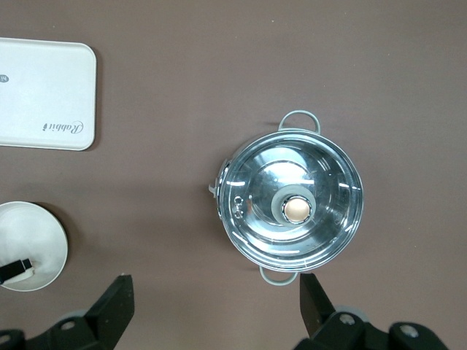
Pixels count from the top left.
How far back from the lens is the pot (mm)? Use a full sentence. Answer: Measured from the camera, the pot is 436 mm away.
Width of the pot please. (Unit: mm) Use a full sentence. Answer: The width of the pot is 241 mm.
